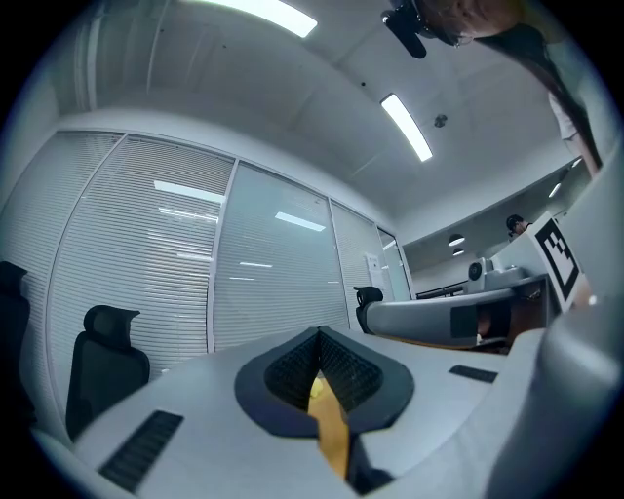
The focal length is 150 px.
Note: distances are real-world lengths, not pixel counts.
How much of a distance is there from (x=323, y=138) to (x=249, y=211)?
1.989 m

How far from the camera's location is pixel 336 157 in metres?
2.402

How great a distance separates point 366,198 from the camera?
2.561m

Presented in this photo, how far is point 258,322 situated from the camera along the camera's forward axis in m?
0.795

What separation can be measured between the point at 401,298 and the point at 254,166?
2.588m

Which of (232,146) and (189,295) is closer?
(189,295)

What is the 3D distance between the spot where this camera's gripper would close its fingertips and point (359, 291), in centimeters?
97.1

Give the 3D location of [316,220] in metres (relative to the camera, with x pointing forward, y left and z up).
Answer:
(1.453, -0.025, 0.304)

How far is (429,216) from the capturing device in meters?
2.453

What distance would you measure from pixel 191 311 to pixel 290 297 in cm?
60.2

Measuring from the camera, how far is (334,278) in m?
1.314

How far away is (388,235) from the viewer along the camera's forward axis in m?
2.635

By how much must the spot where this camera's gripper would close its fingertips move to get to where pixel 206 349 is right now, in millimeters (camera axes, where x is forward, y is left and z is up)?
(452, 553, -446)

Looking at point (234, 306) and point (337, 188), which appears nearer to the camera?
point (234, 306)

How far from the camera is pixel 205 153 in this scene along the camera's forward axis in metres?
0.917

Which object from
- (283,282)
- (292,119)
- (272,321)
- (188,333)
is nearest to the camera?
(188,333)

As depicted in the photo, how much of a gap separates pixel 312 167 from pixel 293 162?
31.9 centimetres

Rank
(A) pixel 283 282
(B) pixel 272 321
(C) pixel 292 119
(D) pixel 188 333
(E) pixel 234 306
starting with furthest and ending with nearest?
(C) pixel 292 119
(A) pixel 283 282
(B) pixel 272 321
(E) pixel 234 306
(D) pixel 188 333

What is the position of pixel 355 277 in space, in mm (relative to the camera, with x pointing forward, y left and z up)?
(1493, -434, -277)

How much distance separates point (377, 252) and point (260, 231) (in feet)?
5.445

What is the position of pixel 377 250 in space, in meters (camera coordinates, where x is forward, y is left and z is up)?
(2.051, -0.936, 0.000)

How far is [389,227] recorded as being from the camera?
274.4 centimetres

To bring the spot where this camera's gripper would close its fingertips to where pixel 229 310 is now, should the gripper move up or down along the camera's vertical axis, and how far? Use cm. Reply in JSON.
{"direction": "down", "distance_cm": 27.9}

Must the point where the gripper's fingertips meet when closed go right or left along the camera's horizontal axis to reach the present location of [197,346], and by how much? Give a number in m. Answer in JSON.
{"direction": "left", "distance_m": 0.588}

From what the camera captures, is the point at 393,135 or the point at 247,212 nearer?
the point at 247,212

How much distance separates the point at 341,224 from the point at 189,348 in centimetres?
171.5

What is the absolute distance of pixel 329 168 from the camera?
6.911ft
